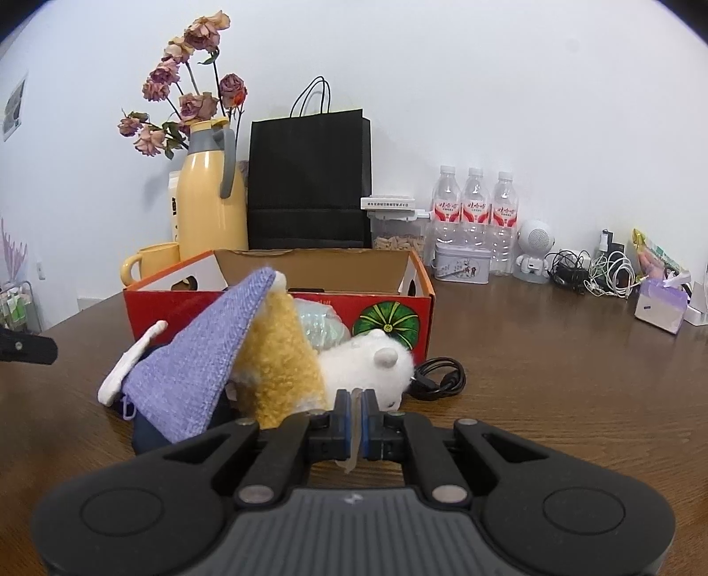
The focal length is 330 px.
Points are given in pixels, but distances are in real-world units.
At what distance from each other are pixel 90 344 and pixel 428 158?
720 millimetres

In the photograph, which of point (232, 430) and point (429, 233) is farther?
point (429, 233)

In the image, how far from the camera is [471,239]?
64.6 cm

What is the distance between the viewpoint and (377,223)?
0.608m

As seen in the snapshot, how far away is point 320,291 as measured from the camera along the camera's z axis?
0.518 metres

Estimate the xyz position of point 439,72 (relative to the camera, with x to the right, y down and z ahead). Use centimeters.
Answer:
(19.0, -55.6, 56.9)

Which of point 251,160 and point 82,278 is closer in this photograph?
point 251,160

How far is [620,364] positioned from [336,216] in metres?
0.546

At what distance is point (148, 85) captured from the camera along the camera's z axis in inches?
19.23

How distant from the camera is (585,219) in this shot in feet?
2.019

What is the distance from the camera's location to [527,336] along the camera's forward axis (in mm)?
373

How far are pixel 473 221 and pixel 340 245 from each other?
0.917 feet

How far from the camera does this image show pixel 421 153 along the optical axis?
651 mm

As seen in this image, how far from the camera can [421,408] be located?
24.6cm

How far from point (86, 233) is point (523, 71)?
149.0 cm

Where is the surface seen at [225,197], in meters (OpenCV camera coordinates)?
(-0.229, -0.215, 0.522)

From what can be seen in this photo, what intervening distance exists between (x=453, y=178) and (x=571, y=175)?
0.977ft

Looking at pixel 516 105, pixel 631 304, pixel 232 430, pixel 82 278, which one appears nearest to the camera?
pixel 232 430

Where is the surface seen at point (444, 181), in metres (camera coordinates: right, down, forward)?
(0.193, -0.294, 0.642)

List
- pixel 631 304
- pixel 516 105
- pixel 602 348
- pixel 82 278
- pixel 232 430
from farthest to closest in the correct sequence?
pixel 82 278, pixel 516 105, pixel 631 304, pixel 602 348, pixel 232 430

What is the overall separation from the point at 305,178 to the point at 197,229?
23.7cm

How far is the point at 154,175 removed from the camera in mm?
785

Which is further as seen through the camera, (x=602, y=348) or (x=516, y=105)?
(x=516, y=105)
